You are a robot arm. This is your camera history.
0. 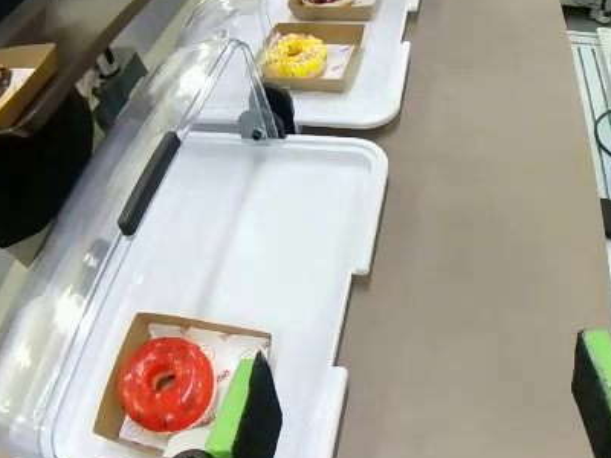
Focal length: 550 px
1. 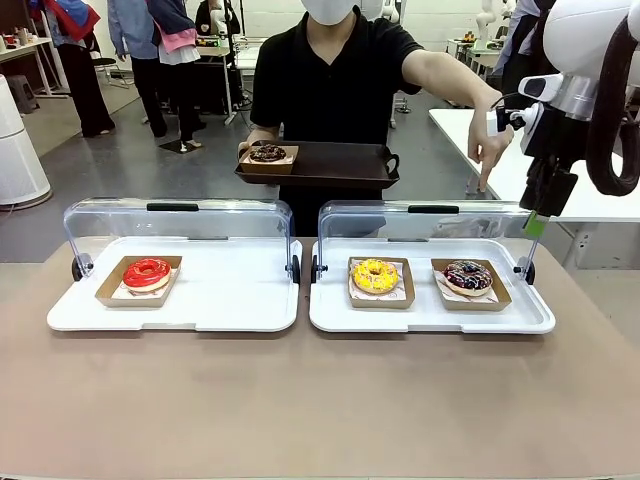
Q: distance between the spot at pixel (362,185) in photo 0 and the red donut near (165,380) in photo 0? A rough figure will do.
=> about 294 millimetres
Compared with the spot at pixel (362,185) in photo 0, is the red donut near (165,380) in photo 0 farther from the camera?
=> no
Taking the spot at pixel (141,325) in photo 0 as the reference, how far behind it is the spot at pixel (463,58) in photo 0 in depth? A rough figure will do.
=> about 219 millimetres
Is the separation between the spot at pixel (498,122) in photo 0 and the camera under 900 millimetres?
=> yes
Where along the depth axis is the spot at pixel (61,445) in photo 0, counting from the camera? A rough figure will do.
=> about 471 millimetres
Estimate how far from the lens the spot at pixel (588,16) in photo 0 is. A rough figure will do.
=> about 2321 millimetres
